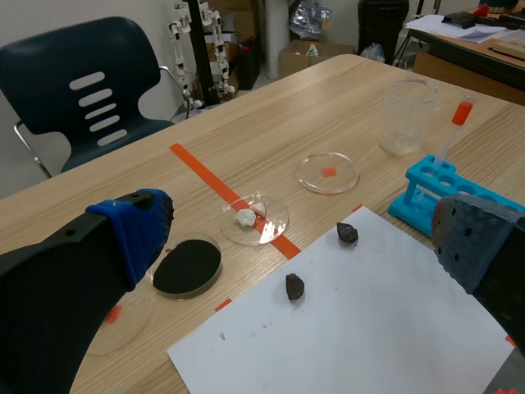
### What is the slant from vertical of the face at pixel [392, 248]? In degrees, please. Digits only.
90

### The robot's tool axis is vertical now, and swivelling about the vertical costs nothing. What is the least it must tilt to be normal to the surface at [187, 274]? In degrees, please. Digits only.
3

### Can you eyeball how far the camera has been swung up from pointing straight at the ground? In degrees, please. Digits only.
47

